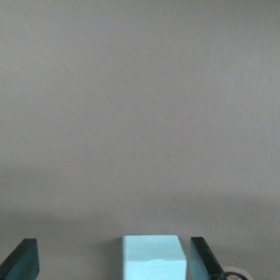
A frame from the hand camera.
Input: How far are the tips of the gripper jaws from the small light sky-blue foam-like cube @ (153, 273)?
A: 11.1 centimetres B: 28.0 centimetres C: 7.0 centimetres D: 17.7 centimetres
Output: A
